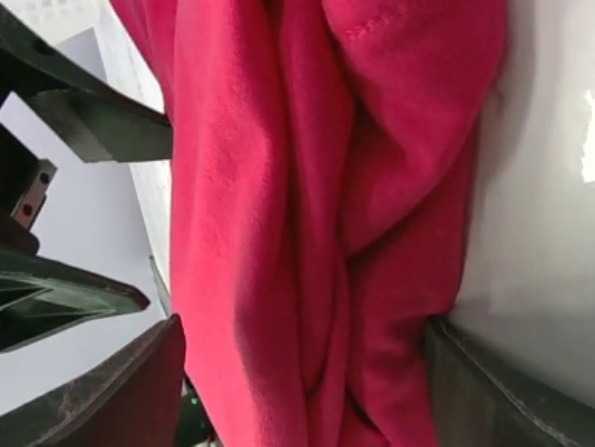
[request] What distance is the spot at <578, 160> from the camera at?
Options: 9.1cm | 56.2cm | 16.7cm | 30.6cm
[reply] 9.1cm
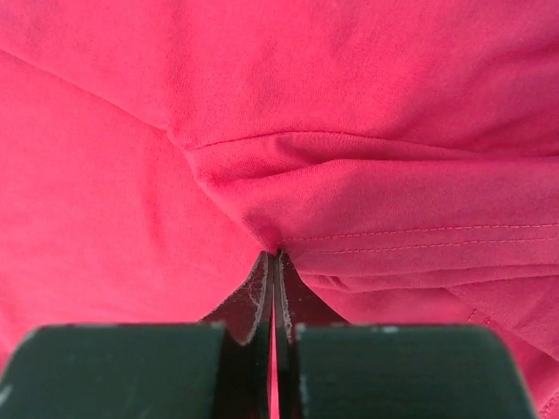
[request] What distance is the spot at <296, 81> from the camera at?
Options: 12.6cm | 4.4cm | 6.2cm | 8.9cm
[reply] 12.6cm
